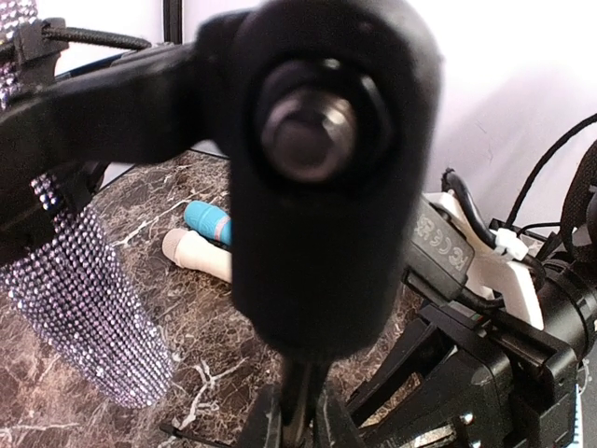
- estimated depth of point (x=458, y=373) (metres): 0.100
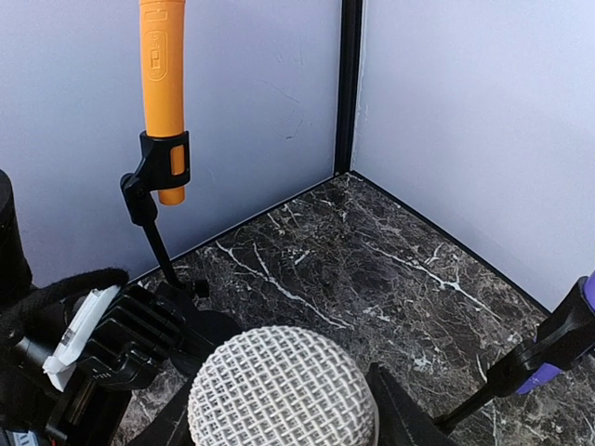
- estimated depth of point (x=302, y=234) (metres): 0.589
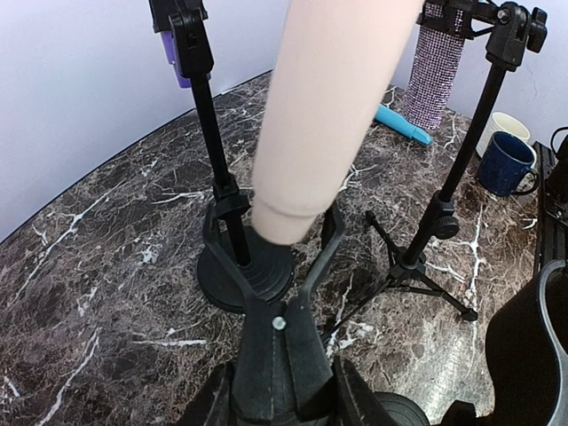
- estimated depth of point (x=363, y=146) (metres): 0.523
